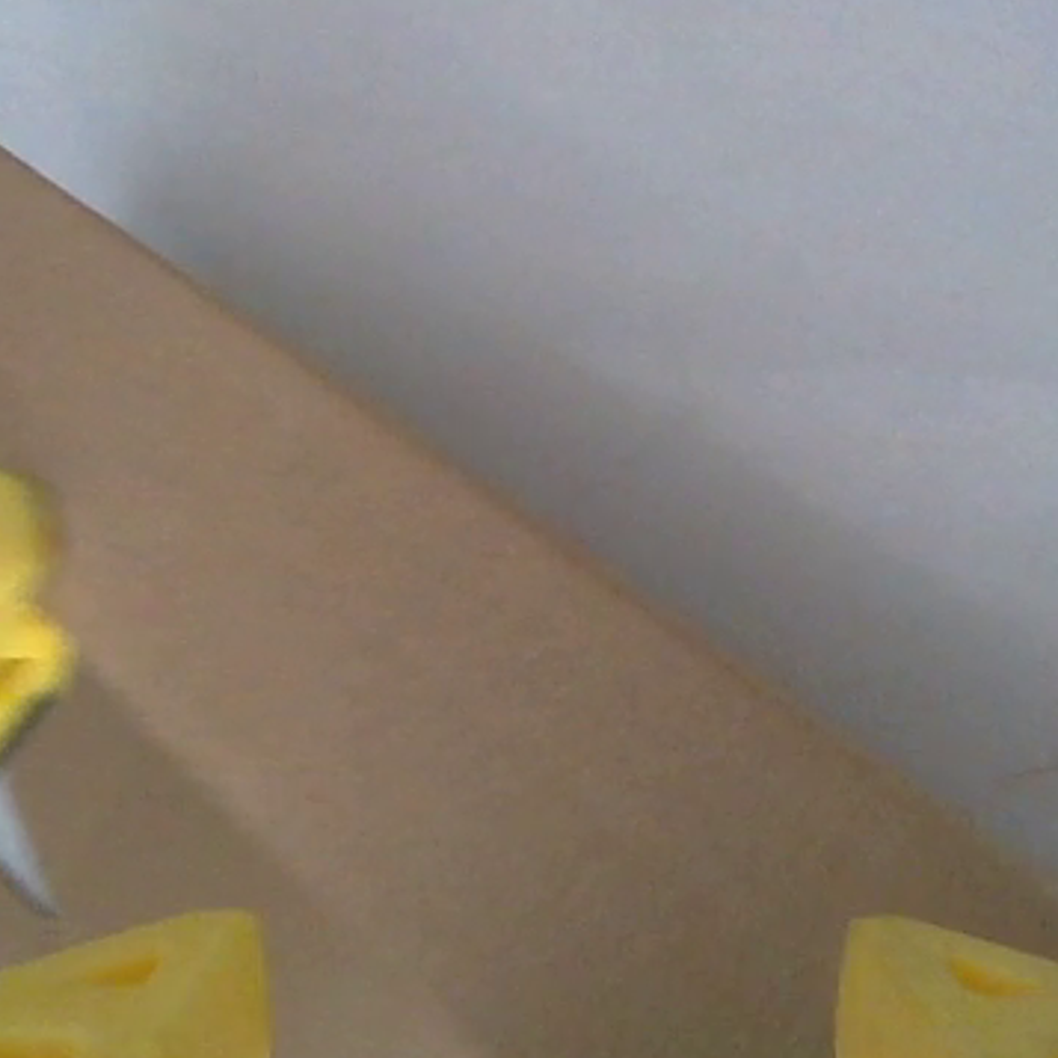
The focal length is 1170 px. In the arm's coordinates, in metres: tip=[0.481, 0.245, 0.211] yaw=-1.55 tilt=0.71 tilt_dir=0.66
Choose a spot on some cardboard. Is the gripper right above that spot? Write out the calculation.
Cardboard: pixel (558, 869)
Spot straight below the gripper: (734, 870)
Error right in the picture ≈ -0.021 m
Error up in the picture ≈ -0.002 m
Picture right, in the arm's axes = (cos(yaw), sin(yaw)) = (cos(-1.55), sin(-1.55)) = (0.021, -1.000)
Picture up, in the arm's axes = (-sin(yaw), cos(yaw)) = (1.000, 0.021)
Move = error right · picture right + error up · picture up = -0.021 · (0.021, -1.000) + (-0.002) · (1.000, 0.021) = (-0.002, 0.021) m
New position = tip + move = (0.481, 0.245) + (-0.002, 0.021) = (0.479, 0.266) m
Length of the move = √((-0.002)² + 0.021²) = 0.021 m
Lined up (within 0.02 m)? 0.021 ≥ 0.02, so no
